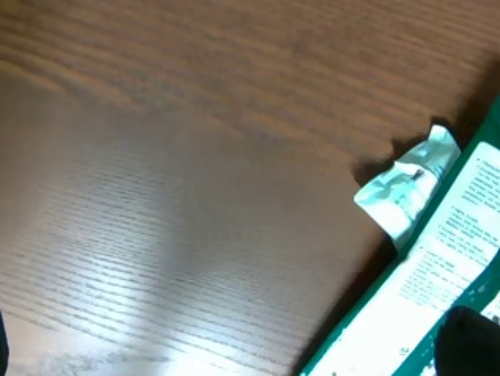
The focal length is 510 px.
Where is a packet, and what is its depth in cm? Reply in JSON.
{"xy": [393, 197], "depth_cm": 35.6}
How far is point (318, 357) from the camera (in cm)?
38.0
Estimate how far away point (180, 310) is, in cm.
39.3
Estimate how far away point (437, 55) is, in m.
0.37
